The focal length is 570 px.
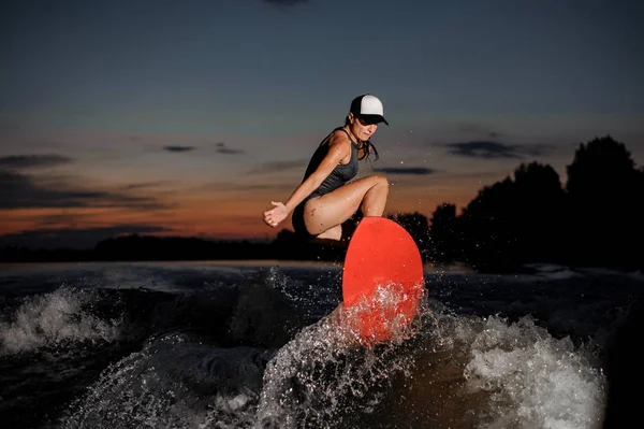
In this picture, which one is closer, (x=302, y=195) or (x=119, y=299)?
(x=302, y=195)

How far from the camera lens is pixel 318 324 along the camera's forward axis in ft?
13.9

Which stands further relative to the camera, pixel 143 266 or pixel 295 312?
pixel 143 266

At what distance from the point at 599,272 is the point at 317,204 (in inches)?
417

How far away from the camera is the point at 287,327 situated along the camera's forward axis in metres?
6.47

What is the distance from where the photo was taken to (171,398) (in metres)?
4.07

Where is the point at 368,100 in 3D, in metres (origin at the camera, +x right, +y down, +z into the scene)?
(0.37, -0.90, 4.45)

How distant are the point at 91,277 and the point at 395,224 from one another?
7143 mm

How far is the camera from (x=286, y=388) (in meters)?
3.85

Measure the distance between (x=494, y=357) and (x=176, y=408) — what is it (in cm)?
219

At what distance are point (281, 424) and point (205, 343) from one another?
224 centimetres

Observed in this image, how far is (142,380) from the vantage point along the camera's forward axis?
4.38m

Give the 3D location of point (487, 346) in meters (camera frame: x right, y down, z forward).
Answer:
(1.11, 0.88, 3.79)

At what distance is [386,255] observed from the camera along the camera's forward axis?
177 inches

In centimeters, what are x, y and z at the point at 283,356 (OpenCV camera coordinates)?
(-27, 102, 407)

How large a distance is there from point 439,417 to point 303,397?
0.92m

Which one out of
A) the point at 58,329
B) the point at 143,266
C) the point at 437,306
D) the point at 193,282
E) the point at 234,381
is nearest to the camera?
the point at 234,381

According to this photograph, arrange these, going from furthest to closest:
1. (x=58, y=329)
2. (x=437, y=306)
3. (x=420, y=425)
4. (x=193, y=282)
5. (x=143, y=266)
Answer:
(x=143, y=266) → (x=193, y=282) → (x=58, y=329) → (x=437, y=306) → (x=420, y=425)

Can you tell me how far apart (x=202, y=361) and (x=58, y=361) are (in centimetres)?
202

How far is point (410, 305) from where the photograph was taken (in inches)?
176

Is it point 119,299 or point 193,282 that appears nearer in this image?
point 119,299

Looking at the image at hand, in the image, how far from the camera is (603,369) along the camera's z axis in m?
3.42

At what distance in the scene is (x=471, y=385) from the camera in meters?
3.55
